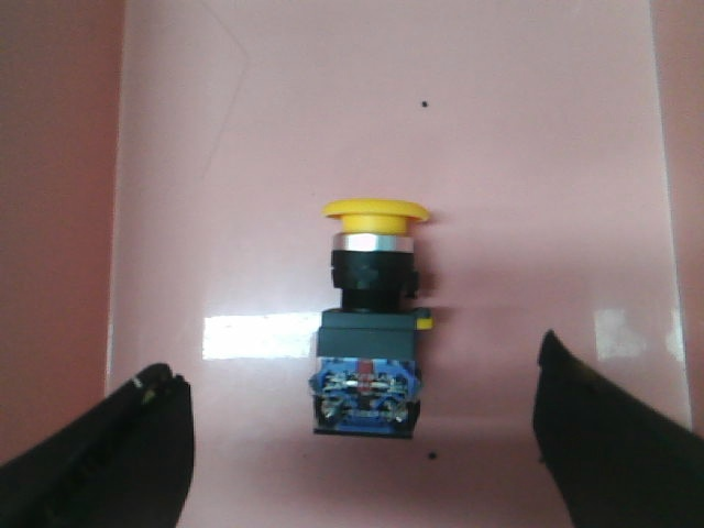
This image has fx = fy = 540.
Compute the distance along the gripper's forward axis from the finger tips to the yellow-capped black push-button at [369, 319].
6.3 centimeters
What's the sideways correction so the jaws line up with the yellow-capped black push-button at [369, 319]?
0.3 centimeters to the right
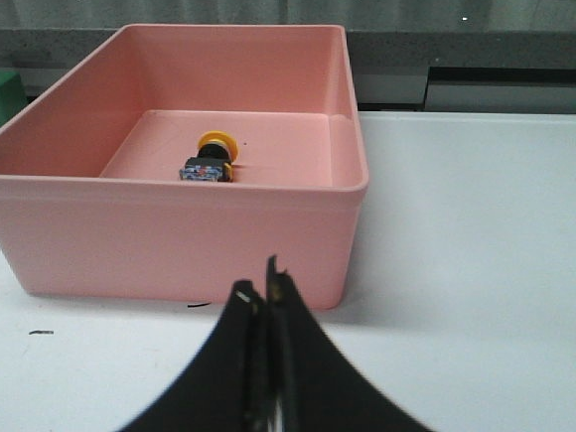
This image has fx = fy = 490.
Compute the distance along the gripper's forward axis from the finger tips to the button at [209, 157].
31.6 centimeters
What's the sideways correction so the jaws line up with the pink bin at [168, 223]?
5.4 centimeters to the left
